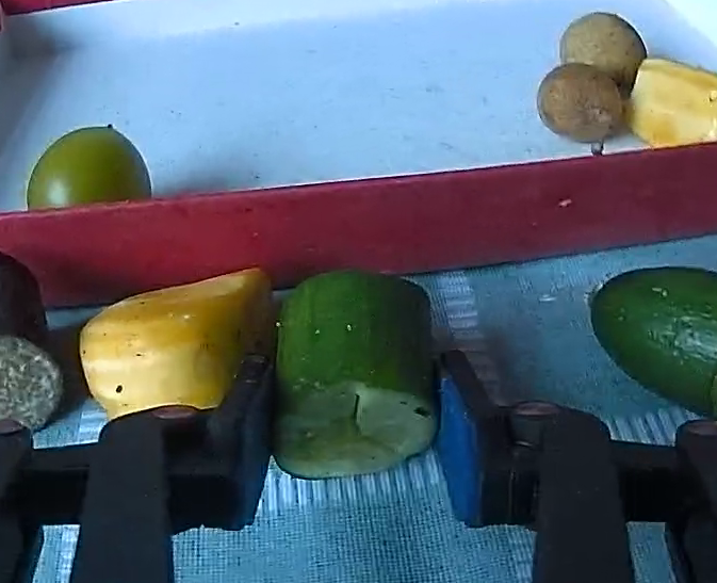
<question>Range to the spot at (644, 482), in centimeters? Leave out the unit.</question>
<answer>9.4</answer>
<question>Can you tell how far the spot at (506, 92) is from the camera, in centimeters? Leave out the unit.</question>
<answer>27.8</answer>
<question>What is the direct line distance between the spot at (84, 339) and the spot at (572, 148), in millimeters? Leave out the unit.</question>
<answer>162</answer>
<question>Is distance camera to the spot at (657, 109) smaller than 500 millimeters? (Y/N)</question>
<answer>Y</answer>
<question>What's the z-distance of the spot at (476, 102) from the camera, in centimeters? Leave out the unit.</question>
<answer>27.4</answer>
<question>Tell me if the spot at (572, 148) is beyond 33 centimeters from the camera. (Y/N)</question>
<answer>N</answer>
